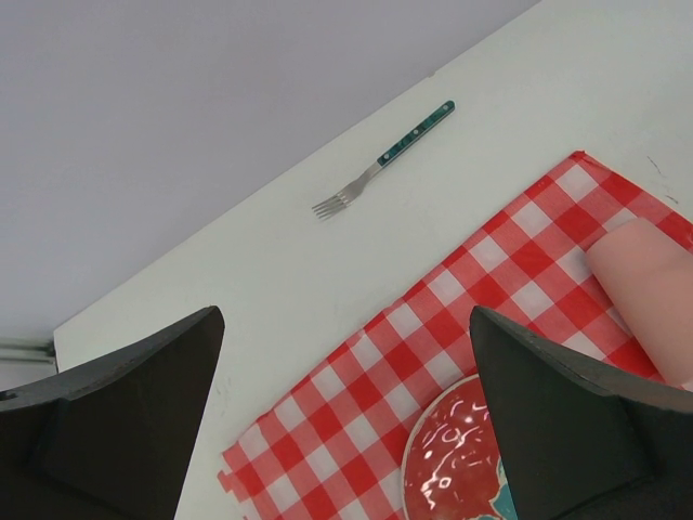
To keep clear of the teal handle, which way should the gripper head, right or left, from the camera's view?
left
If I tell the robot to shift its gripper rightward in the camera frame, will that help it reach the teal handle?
yes
